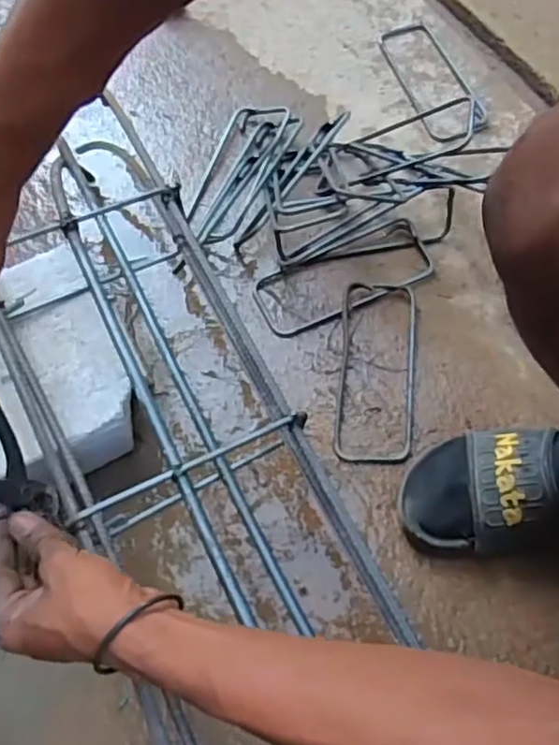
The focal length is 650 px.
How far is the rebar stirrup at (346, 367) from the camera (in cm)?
65.1
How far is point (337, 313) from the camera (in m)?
0.688
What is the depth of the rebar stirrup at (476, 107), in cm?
81.6
